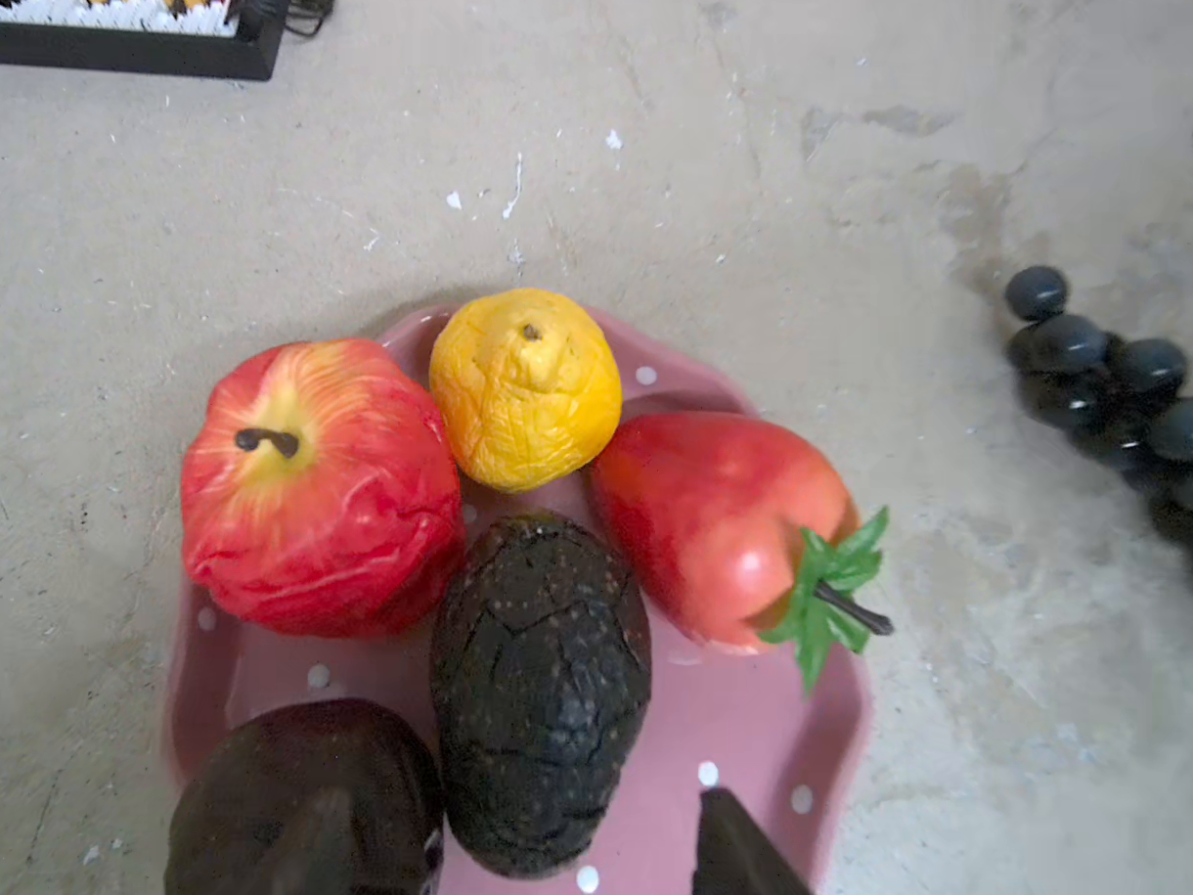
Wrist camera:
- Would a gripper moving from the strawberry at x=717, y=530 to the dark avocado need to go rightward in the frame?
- no
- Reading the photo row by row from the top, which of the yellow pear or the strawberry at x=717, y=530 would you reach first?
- the yellow pear
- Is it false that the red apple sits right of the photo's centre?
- yes
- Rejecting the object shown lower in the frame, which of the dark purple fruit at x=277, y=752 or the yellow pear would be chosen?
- the yellow pear
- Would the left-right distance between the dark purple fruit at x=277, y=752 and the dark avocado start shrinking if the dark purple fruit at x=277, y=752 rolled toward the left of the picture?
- no
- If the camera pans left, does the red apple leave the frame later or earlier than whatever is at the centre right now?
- later
